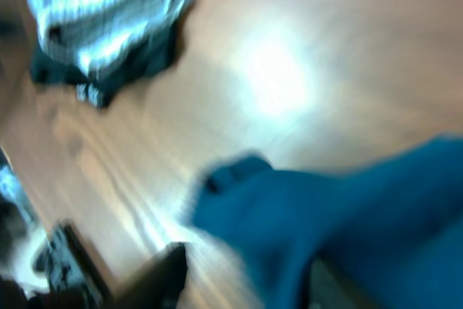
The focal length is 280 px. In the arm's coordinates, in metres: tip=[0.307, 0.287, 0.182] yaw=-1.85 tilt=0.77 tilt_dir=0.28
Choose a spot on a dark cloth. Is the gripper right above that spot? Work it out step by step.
Dark cloth: at (453, 258)
Where the gripper would land: (337, 228)
Offset right in the image ≈ 0.084 m
Offset up in the image ≈ -0.018 m
Image right, in the arm's axes = (cos(yaw), sin(yaw)) = (cos(-1.85), sin(-1.85)) = (-0.276, -0.961)
Image up, in the arm's axes = (-sin(yaw), cos(yaw)) = (0.961, -0.276)
Move = offset right × image right + offset up × image up = 0.084 × (-0.276, -0.961) + (-0.018) × (0.961, -0.276) = (-0.040, -0.076) m
New position = tip + move = (0.307, 0.287) + (-0.040, -0.076) = (0.267, 0.211) m
Length of the move = √((-0.040)² + (-0.076)²) = 0.086 m
Lined up (within 0.02 m)? 0.086 ≥ 0.02, so no
